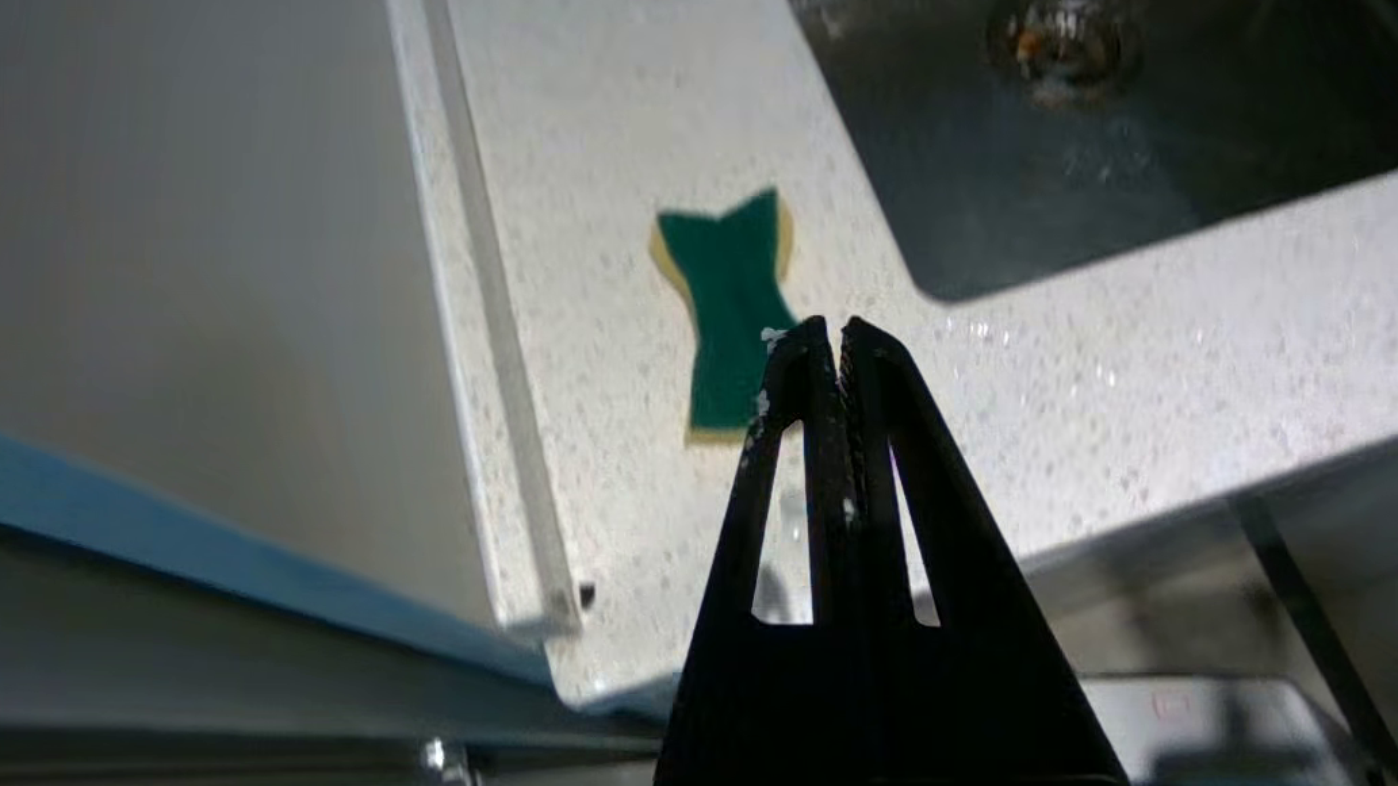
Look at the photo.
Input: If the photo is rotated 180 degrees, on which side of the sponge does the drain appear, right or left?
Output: left
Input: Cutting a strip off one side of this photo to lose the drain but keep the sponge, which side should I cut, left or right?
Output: right
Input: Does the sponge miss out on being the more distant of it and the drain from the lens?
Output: yes
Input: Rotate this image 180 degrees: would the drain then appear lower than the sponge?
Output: yes
